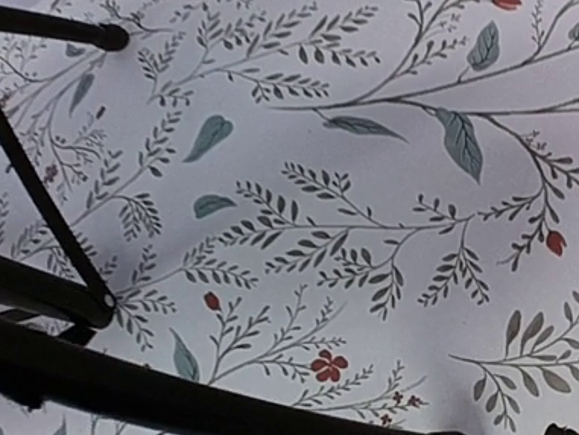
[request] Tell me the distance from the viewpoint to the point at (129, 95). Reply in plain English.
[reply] Depth: 30.4cm.
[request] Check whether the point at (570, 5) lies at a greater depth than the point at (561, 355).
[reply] yes
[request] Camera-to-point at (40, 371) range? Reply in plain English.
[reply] 8.6cm, roughly.
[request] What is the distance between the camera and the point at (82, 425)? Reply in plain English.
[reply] Maybe 24.2cm.
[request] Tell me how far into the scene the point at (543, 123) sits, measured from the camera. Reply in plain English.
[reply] Roughly 21.0cm from the viewpoint.
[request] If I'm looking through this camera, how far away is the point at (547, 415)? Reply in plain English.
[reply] About 17.3cm.
